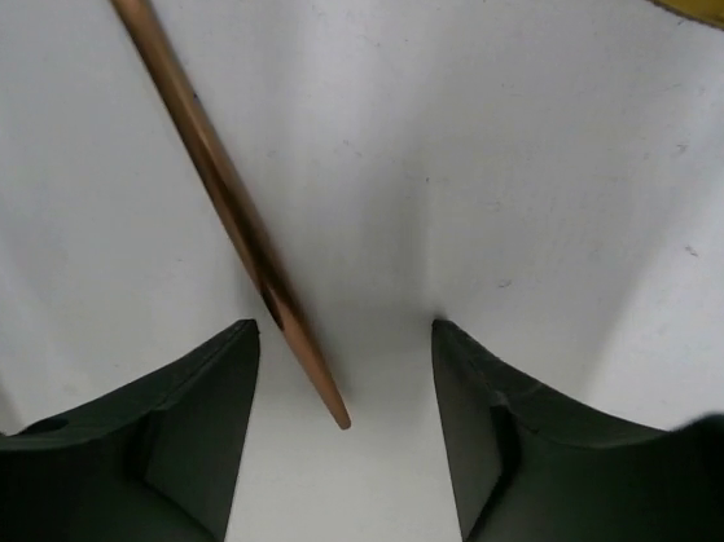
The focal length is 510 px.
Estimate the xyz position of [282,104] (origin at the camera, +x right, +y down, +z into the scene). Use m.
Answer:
(-0.017, -0.036, 0.111)

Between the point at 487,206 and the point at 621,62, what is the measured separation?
0.04 m

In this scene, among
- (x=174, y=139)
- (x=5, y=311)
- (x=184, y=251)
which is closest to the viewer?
(x=174, y=139)

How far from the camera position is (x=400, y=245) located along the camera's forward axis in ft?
0.43

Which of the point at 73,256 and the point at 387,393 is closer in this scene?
the point at 73,256

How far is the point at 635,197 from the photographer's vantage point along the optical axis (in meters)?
0.12

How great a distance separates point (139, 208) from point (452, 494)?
6.20 inches

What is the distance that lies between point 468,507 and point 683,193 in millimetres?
83

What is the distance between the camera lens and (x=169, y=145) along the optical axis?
0.12m

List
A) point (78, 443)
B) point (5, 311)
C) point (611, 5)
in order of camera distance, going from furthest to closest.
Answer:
point (5, 311)
point (611, 5)
point (78, 443)

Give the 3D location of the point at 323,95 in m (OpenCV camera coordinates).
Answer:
(-0.008, -0.038, 0.108)

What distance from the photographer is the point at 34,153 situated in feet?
0.41

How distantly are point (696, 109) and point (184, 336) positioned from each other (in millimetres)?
148

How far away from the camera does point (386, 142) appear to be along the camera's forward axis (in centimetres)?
11.4

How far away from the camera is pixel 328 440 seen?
187 millimetres

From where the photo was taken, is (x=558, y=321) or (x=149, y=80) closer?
(x=149, y=80)

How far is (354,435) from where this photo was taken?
18.3cm

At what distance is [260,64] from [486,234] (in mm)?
65

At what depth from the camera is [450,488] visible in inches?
7.81

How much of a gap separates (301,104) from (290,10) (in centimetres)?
1.8

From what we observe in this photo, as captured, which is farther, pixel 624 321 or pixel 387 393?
pixel 387 393

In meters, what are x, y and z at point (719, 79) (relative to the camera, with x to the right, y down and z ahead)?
(0.070, -0.037, 0.098)

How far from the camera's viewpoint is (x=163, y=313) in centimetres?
15.5
